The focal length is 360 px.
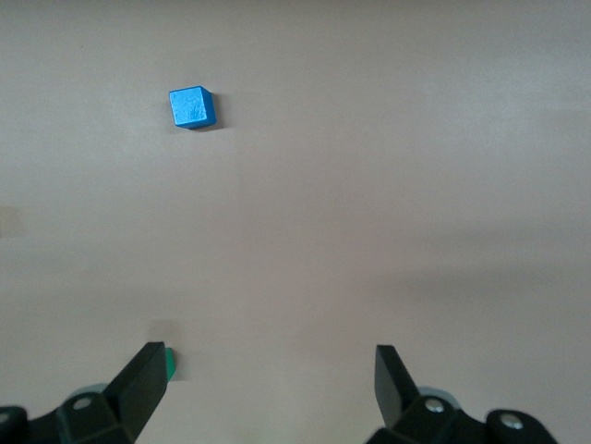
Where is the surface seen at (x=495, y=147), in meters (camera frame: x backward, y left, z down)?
(-0.548, -0.305, -0.117)

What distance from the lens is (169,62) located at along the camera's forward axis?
0.542 meters

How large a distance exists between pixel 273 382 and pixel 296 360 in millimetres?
61

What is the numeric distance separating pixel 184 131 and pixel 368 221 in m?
0.326

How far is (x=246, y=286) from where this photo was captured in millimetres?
604

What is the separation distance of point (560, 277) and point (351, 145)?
40.9 centimetres

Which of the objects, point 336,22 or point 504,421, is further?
point 336,22

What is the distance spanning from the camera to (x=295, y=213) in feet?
1.897

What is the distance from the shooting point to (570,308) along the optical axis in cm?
59.1

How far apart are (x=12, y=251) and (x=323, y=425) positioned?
627mm

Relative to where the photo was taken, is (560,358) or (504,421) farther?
(560,358)

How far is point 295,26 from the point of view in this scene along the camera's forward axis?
527mm

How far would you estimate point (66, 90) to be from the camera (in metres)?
0.555

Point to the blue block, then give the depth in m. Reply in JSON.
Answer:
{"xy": [192, 107], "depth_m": 0.506}

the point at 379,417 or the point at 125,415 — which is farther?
the point at 379,417

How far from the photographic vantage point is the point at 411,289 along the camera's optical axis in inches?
23.42

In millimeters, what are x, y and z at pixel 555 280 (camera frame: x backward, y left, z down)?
(-583, -424, 94)

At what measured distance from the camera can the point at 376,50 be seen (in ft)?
1.735
